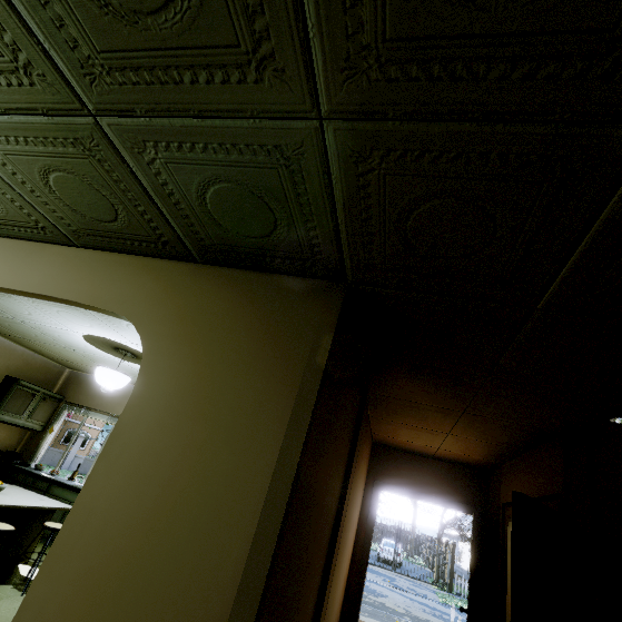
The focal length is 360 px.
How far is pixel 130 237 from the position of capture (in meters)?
2.33

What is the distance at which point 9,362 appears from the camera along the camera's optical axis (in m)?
7.05

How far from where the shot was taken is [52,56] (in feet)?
4.43

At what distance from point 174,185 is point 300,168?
70 cm

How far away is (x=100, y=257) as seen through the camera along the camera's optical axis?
8.49 ft

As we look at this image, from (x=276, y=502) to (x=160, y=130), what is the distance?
1652mm

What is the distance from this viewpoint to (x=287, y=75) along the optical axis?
3.78 feet

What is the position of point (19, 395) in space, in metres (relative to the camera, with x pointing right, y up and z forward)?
(-5.76, -1.68, 7.31)

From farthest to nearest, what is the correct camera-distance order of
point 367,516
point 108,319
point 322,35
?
point 367,516 → point 108,319 → point 322,35

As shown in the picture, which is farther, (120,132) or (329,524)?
(329,524)

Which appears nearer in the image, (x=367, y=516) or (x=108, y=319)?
(x=108, y=319)

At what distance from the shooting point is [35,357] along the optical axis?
749cm

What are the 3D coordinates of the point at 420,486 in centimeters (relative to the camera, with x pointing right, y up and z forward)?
(180, -288, 574)

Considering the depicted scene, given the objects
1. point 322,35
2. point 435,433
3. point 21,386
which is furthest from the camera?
point 21,386

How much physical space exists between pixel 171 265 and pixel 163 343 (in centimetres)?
59

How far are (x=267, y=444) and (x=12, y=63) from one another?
187cm

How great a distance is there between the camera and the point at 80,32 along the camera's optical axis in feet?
4.07

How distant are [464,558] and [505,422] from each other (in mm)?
30798

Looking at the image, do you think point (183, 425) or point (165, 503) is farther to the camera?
point (183, 425)

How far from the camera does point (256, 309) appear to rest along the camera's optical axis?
2.11 m

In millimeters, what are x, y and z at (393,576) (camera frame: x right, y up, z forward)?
(4896, -15701, 20693)

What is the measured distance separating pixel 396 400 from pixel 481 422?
0.89 metres

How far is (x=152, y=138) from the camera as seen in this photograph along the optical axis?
155 cm
